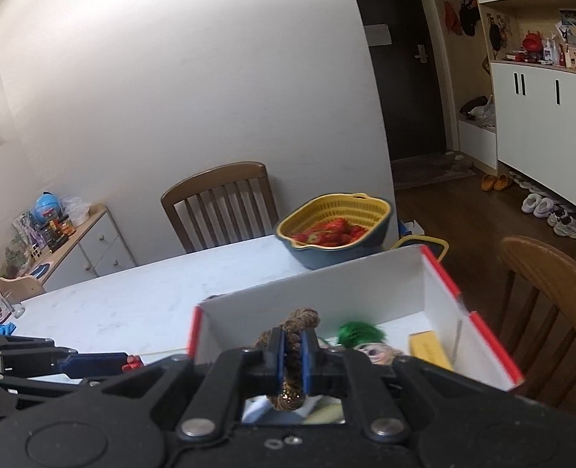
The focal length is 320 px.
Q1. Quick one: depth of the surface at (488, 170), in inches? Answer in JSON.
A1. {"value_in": 92}

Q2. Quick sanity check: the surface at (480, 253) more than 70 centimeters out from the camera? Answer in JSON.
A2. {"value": true}

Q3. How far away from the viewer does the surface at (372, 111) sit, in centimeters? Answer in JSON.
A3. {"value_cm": 124}

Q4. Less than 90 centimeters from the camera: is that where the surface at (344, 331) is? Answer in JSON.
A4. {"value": true}

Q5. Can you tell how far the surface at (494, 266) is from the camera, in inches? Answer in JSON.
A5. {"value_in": 56}

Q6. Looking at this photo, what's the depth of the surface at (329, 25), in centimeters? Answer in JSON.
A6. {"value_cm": 106}

